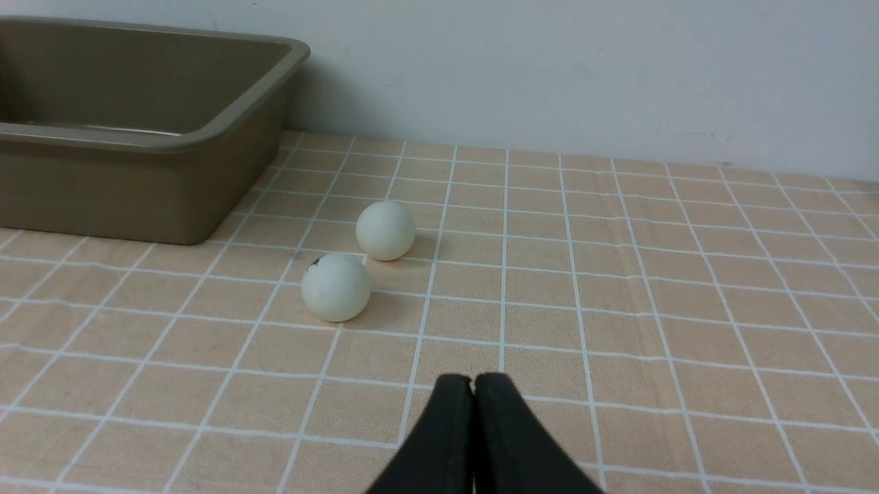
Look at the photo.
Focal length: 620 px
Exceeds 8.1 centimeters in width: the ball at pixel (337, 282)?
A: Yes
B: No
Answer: B
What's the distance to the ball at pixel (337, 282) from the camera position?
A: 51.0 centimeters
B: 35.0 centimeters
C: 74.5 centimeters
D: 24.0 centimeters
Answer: B
